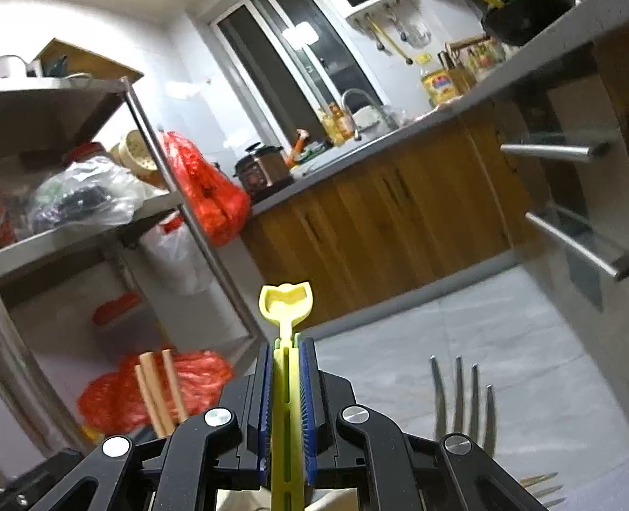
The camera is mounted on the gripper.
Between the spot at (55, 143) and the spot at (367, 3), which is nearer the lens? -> Pretty sure it's the spot at (55, 143).
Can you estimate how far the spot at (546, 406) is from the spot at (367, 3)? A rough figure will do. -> My estimate is 201 cm.
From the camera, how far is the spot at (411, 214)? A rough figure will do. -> It's roughly 143 cm from the lens.
